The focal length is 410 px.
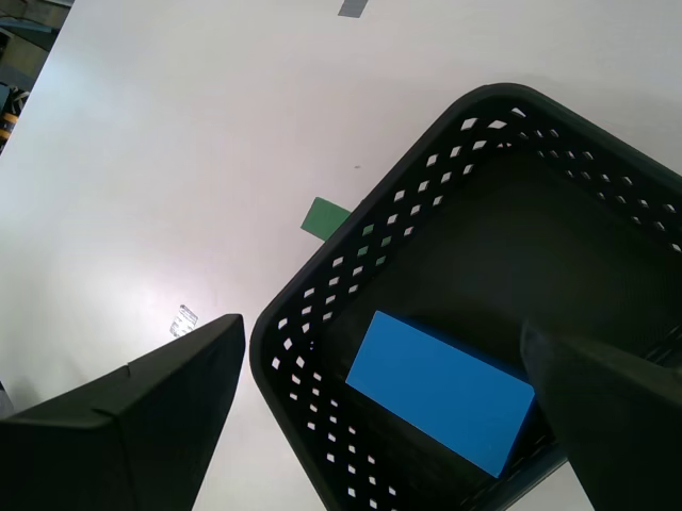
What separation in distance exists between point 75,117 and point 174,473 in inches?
24.39

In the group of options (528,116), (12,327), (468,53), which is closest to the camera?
(528,116)

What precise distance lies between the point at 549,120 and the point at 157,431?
0.19 meters

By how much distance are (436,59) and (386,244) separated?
13.8 centimetres

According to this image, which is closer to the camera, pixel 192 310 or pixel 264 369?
pixel 264 369

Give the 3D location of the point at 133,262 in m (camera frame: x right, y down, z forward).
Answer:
(-0.216, 0.005, 0.410)

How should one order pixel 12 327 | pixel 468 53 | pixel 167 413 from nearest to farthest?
pixel 167 413 → pixel 468 53 → pixel 12 327

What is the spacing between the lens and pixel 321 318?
255 millimetres

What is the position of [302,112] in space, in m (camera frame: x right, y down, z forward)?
(-0.038, -0.118, 0.331)

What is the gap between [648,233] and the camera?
193 millimetres

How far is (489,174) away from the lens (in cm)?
23.9

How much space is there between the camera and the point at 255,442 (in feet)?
0.98

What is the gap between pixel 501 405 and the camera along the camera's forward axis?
181 mm

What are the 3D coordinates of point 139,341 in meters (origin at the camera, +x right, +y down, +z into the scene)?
(-0.196, 0.078, 0.382)

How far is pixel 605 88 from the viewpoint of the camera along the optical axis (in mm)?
220

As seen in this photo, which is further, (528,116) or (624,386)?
(528,116)

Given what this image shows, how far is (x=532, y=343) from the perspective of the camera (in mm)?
100

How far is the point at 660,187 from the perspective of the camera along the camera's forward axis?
0.520 ft

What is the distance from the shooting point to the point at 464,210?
9.50 inches

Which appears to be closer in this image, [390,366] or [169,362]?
[169,362]

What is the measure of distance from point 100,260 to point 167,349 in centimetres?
43.1

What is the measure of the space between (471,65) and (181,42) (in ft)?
1.11

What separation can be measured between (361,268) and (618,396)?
17.7 cm
